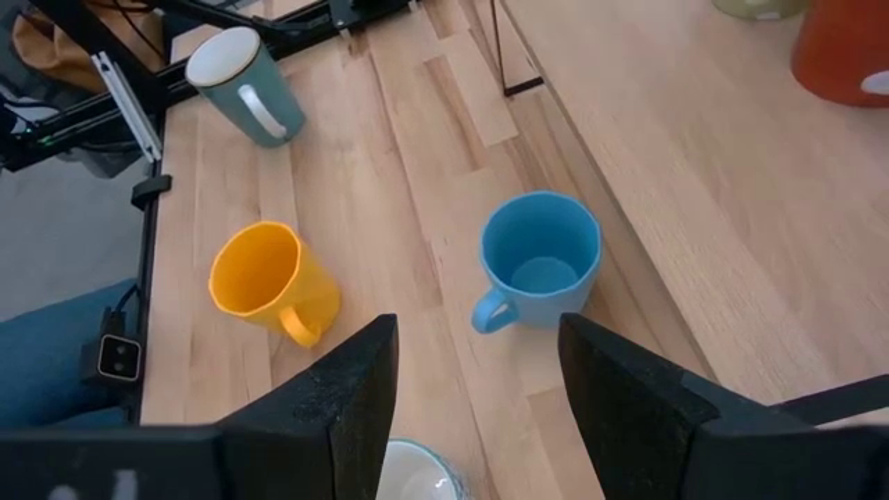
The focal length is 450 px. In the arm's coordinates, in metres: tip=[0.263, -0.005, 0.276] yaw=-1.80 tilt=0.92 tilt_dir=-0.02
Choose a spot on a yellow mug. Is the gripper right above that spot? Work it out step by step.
Yellow mug: pixel (295, 285)
Spot straight below the gripper: (550, 459)
Gap right in the image ~ -0.187 m
Gap up in the image ~ 0.129 m
Image right, in the arm's axes = (cos(yaw), sin(yaw)) = (cos(-1.80), sin(-1.80)) = (-0.227, -0.974)
Image up, in the arm's axes = (-sin(yaw), cos(yaw)) = (0.974, -0.227)
Move = gap right * image right + gap up * image up = -0.187 * (-0.227, -0.974) + 0.129 * (0.974, -0.227) = (0.168, 0.153) m
New position = tip + move = (0.263, -0.005) + (0.168, 0.153) = (0.431, 0.148) m
Length of the move = sqrt(0.168**2 + 0.153**2) = 0.227 m
Lined up (within 0.02 m)? 0.227 >= 0.02, so no
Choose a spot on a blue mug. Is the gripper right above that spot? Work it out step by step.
Blue mug: pixel (542, 235)
Spot straight below the gripper: (550, 459)
Gap right in the image ~ 0.017 m
Gap up in the image ~ 0.170 m
Image right, in the arm's axes = (cos(yaw), sin(yaw)) = (cos(-1.80), sin(-1.80)) = (-0.227, -0.974)
Image up, in the arm's axes = (-sin(yaw), cos(yaw)) = (0.974, -0.227)
Move = gap right * image right + gap up * image up = 0.017 * (-0.227, -0.974) + 0.170 * (0.974, -0.227) = (0.162, -0.055) m
New position = tip + move = (0.263, -0.005) + (0.162, -0.055) = (0.425, -0.060) m
Length of the move = sqrt(0.162**2 + (-0.055)**2) = 0.171 m
Lined up (within 0.02 m)? 0.171 >= 0.02, so no
